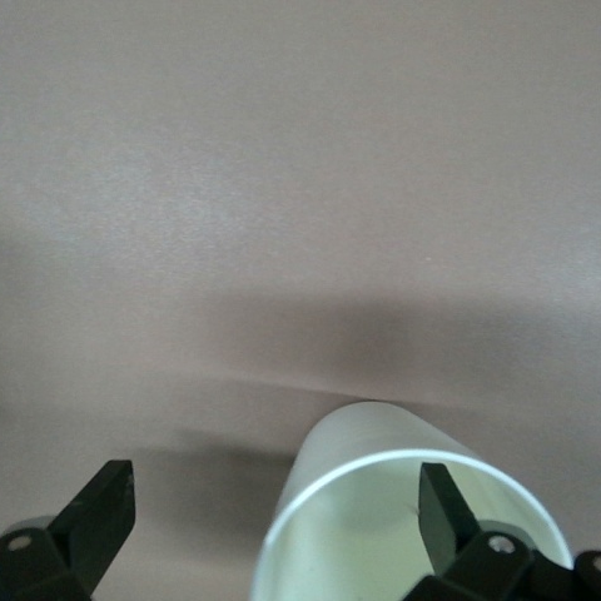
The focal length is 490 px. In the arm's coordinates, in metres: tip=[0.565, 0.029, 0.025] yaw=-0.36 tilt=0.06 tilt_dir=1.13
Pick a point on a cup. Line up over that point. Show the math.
Cup: at (343, 539)
Spot straight below the gripper: (276, 489)
Offset right in the image ≈ 0.023 m
Offset up in the image ≈ -0.031 m
Image right, in the arm's axes = (cos(yaw), sin(yaw)) = (cos(-0.36), sin(-0.36)) = (0.936, -0.352)
Image up, in the arm's axes = (-sin(yaw), cos(yaw)) = (0.352, 0.936)
Move = offset right × image right + offset up × image up = 0.023 × (0.936, -0.352) + (-0.031) × (0.352, 0.936) = (0.011, -0.037) m
Goal = tip + move = (0.565, 0.029) + (0.011, -0.037) = (0.576, -0.008) m
Length of the move = √(0.011² + (-0.037)²) = 0.039 m
Lined up before moving (within 0.02 m)? 0.039 ≥ 0.02, so no
